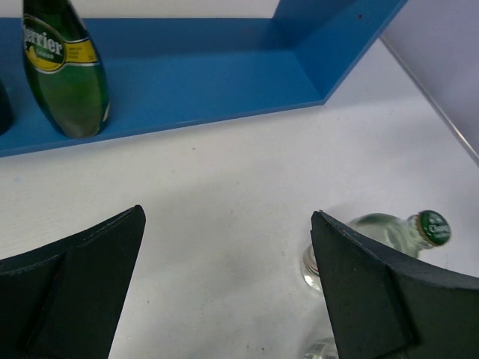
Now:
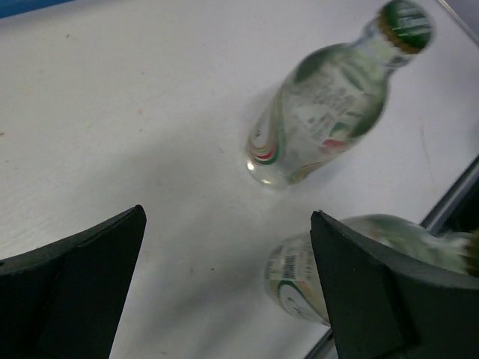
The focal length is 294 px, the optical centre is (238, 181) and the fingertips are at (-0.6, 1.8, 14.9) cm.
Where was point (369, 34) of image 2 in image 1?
[410, 223]
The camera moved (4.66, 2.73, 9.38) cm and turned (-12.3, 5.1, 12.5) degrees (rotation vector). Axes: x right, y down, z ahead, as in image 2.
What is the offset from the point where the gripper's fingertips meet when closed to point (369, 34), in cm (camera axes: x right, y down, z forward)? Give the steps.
Same point in image 1: (410, 223)
Lens distortion: small
With the camera's turn undone = (410, 223) rotated by (12.3, -5.1, -12.5) degrees = (375, 126)
Parallax in y = 126 - 34 = 92 px
Pixels from centre = 126 - 181 = -55 px
Depth = (focal length * move down - pixels from centre * move ahead) / parallax = (294 * 2.73 - (-55) * 9.38) / 92 = (802.62 - (-515.9)) / 92 = 1318.52 / 92 = 14.3 cm
Right of the camera: about 6.5 cm
Down from the camera: about -7.3 cm
Offset = (right, down, depth) - fingertips = (6.5, -7.3, 14.3) - (-0.6, 1.8, 14.9) = (7.1, -9.1, -0.6) cm
Between the fingers? no
